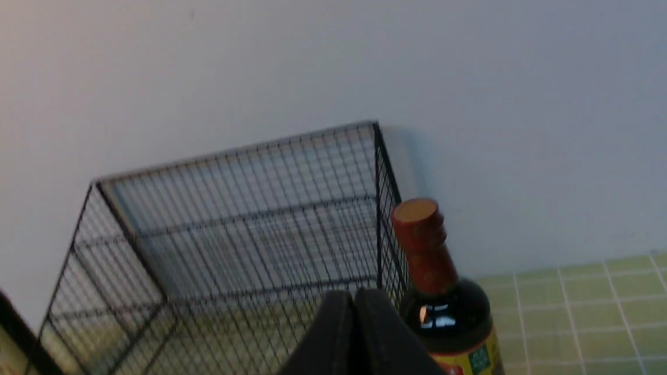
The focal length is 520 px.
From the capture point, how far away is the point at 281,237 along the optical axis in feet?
2.14

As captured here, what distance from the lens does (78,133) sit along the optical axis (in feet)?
2.03

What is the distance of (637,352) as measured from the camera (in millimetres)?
500

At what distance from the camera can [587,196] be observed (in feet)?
1.88

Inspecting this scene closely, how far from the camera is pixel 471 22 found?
49.6 cm

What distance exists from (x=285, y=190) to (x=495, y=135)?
24.3 cm

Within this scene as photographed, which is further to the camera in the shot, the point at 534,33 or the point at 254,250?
the point at 254,250

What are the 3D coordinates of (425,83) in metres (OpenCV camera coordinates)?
(0.093, -0.105, 0.530)

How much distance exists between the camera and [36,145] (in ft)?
2.08

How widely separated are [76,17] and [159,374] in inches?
17.80

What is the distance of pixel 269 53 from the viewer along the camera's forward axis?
53.9 cm

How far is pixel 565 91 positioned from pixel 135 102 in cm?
45.2

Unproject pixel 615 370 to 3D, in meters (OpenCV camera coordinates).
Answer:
(0.263, 0.171, 0.491)

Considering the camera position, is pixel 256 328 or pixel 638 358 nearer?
pixel 638 358

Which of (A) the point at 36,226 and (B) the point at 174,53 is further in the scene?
(A) the point at 36,226

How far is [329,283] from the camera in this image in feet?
2.17

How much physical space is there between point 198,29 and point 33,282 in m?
0.46

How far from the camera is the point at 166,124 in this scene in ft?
1.96

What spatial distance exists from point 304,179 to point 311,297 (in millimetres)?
177

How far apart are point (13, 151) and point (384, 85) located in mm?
456

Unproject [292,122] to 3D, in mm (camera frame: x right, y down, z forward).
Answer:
(-44, -71, 573)
